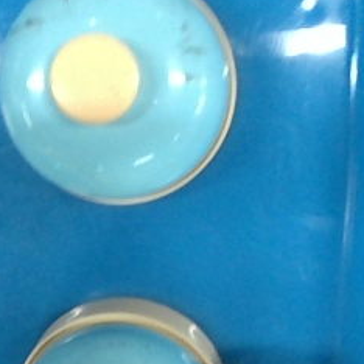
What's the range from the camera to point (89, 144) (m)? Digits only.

0.140

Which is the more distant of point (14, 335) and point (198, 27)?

point (14, 335)

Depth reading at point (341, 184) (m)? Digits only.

0.173

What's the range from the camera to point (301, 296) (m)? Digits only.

0.178

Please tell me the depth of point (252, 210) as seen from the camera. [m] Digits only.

0.176

